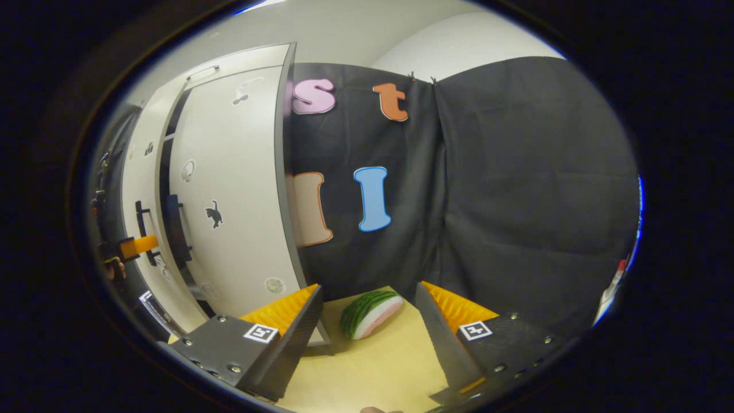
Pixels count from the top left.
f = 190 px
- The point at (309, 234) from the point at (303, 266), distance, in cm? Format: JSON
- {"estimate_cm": 31.6}
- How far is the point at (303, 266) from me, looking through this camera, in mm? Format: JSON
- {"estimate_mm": 352}
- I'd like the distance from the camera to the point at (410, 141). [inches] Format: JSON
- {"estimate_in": 30.8}
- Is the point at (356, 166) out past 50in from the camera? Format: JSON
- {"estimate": false}
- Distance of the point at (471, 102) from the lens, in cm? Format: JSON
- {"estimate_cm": 65.2}
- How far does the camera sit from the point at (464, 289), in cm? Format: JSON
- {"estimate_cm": 77.9}
